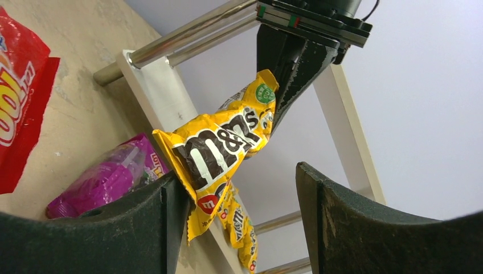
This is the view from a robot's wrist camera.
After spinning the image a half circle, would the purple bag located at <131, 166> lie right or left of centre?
Right.
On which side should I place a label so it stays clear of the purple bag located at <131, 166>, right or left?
Right.
